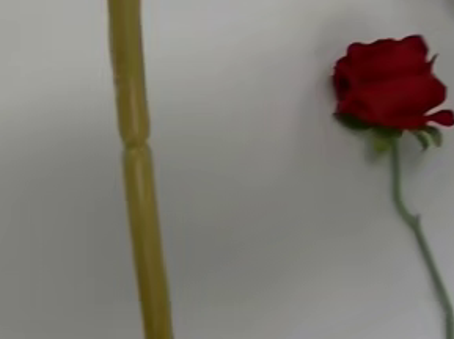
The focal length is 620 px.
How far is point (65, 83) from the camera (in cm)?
37.4
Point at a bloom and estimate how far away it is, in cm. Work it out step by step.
Location: (401, 85)
Edge pixels: (336, 93), (437, 80)
Size in pixels = √((437 − 336)² + (93 − 80)²) = 102 px
Physical size ≈ 7.2 cm
Depth = focal length × physical size / size in pixels = 620 × 7.2 / 102 = 43.8 cm
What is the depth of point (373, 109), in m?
0.431
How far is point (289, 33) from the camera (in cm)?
46.3
